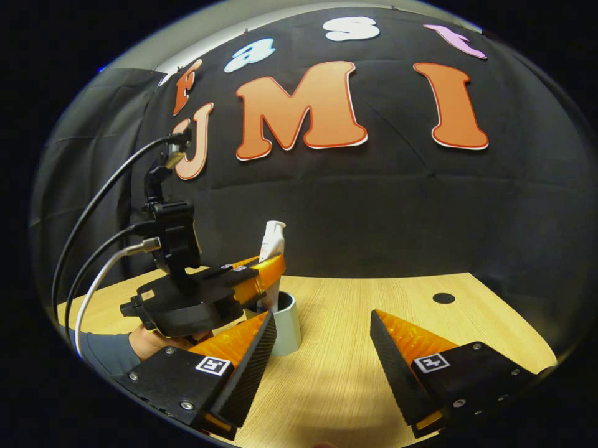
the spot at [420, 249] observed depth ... 44.5 centimetres
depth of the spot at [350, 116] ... 41.1 centimetres
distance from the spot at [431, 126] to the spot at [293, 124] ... 35.4 centimetres
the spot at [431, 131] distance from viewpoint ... 34.7 centimetres
